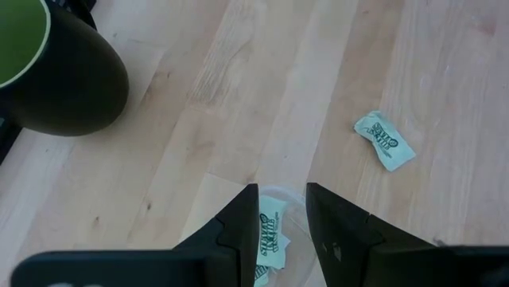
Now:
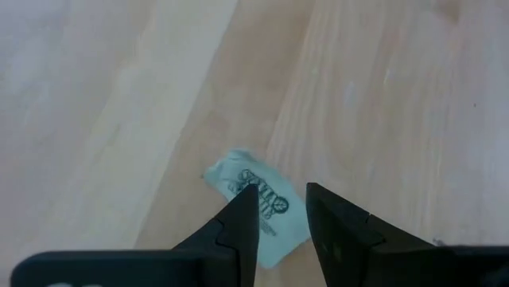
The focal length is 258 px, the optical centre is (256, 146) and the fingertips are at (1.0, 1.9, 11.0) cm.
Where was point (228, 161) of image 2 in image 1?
[367, 118]
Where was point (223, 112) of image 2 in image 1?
[351, 95]
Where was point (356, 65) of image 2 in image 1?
[426, 64]
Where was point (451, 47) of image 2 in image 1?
[488, 52]
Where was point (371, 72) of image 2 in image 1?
[436, 68]
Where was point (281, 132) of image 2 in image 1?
[386, 104]
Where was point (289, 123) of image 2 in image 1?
[389, 99]
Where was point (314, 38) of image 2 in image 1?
[399, 49]
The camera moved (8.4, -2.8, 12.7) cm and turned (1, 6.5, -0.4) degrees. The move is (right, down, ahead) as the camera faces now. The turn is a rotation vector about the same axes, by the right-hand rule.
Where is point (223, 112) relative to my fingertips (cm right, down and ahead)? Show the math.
In image 1: (351, 95)
Lens distortion: small
Without the rotation = (351, 95) rotated by (-1, -6.5, 0.4) degrees = (319, 102)
Disparity in x = 319 - 223 = 96 px
Pixels from centre = 319 - 256 = 63 px
Depth = (focal length × move right - pixels from centre × move ahead) / disparity = (258 × 8.4 - 63 × 12.7) / 96 = (2167.2 - 800.1) / 96 = 1367.1 / 96 = 14.2 cm
Right of the camera = (x - centre x) × depth / focal length = (223 - 256) × 14.2 / 258 = -1.8 cm
Down from the camera = (y - centre y) × depth / focal length = (112 - 146) × 14.2 / 258 = -1.9 cm
From the fingertips = (right, down, depth) - fingertips = (-1.8, -1.9, 14.2) - (1.0, 1.9, 11.0) = (-2.8, -3.8, 3.2) cm
Is that point where the fingertips would close? no
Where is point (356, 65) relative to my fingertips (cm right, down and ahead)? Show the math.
In image 1: (426, 64)
Lens distortion: small
Without the rotation = (426, 64) rotated by (-1, -6.5, 0.4) degrees = (387, 75)
Disparity in x = 387 - 356 = 31 px
Pixels from centre = 387 - 256 = 131 px
Depth = (focal length × move right - pixels from centre × move ahead) / disparity = (258 × 8.4 - 131 × 12.7) / 31 = (2167.2 - 1663.7) / 31 = 503.5 / 31 = 16.2 cm
Right of the camera = (x - centre x) × depth / focal length = (356 - 256) × 16.2 / 258 = 6.3 cm
Down from the camera = (y - centre y) × depth / focal length = (65 - 146) × 16.2 / 258 = -5.1 cm
From the fingertips = (right, down, depth) - fingertips = (6.3, -5.1, 16.2) - (1.0, 1.9, 11.0) = (5.3, -7.0, 5.2) cm
Is that point where the fingertips would close? no
